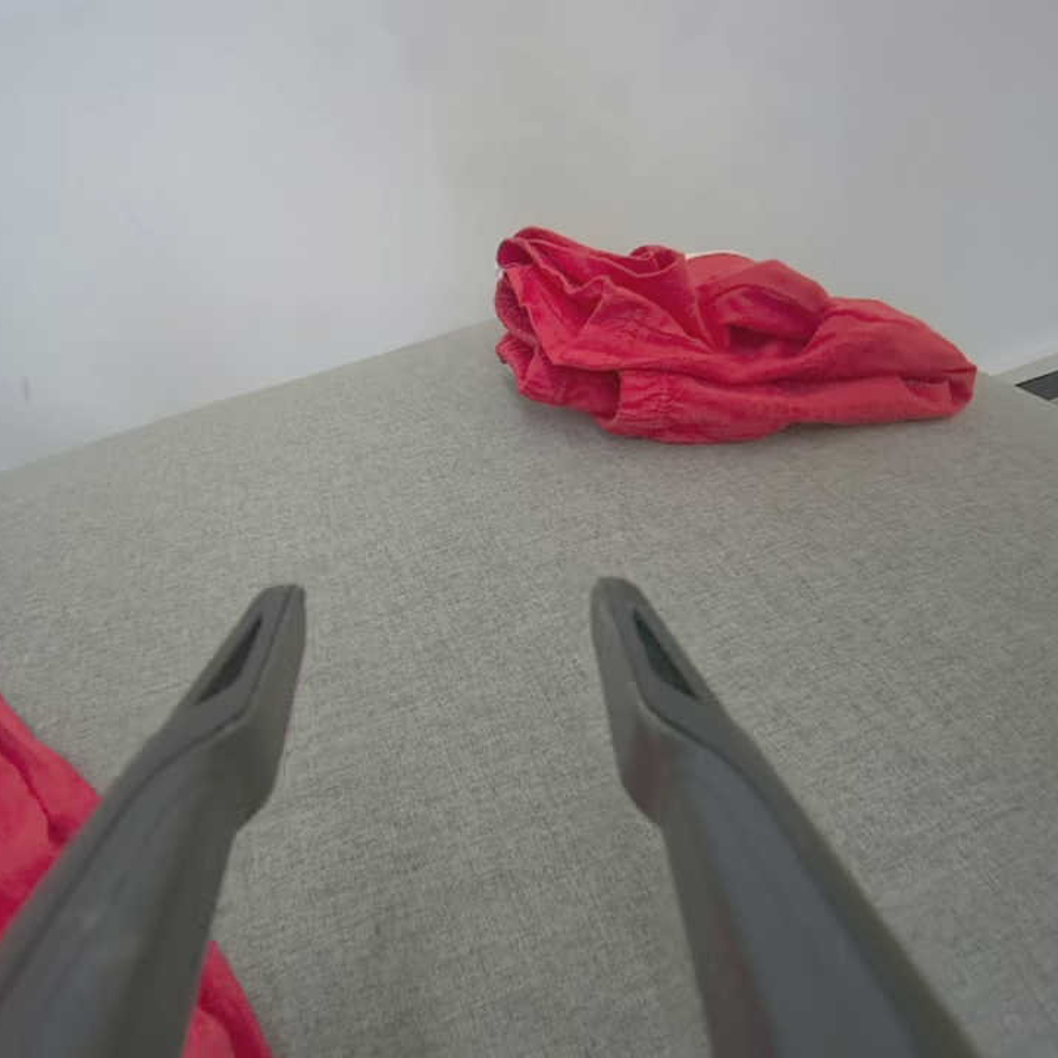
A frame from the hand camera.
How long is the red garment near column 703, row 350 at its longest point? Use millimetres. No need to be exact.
189 millimetres
